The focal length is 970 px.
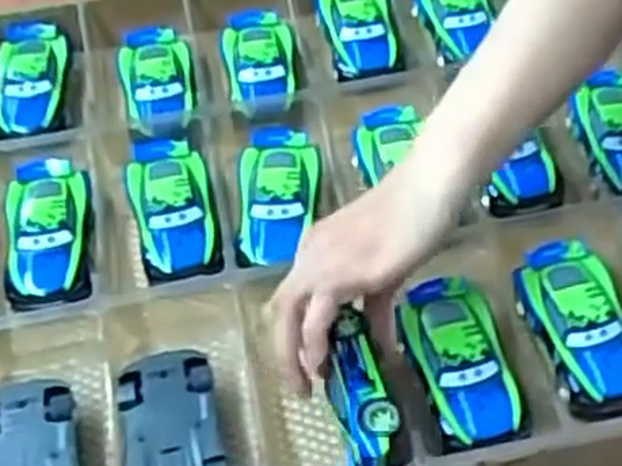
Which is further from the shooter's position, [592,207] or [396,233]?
[592,207]

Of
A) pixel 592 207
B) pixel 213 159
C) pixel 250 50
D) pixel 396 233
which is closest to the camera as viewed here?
pixel 396 233

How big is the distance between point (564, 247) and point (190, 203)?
9.72 inches

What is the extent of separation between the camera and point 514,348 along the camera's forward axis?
1.918 feet

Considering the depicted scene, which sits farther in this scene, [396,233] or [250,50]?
[250,50]

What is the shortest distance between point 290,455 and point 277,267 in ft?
0.374

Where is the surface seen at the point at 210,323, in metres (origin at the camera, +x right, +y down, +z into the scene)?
(-0.064, 0.058, 0.630)

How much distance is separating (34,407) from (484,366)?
0.849 feet

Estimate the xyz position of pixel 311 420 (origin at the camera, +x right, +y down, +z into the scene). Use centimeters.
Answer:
(0.1, 11.2, 57.5)

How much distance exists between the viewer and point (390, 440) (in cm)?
49.8

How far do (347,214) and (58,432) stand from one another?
20.4cm

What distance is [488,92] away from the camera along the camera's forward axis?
526 millimetres

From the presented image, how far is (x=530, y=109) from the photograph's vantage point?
1.741 ft

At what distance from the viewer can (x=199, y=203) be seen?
0.654 metres

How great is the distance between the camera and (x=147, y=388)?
1.863 ft

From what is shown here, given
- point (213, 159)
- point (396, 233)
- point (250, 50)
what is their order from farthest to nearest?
point (250, 50)
point (213, 159)
point (396, 233)

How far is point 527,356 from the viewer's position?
57.7cm

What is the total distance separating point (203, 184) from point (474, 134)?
0.718ft

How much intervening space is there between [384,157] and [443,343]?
0.526ft

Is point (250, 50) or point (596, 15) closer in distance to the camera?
point (596, 15)

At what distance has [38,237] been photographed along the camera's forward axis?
649 millimetres

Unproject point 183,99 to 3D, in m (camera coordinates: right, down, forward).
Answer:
(-0.094, -0.100, 0.738)

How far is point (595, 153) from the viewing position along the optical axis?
26.05 inches
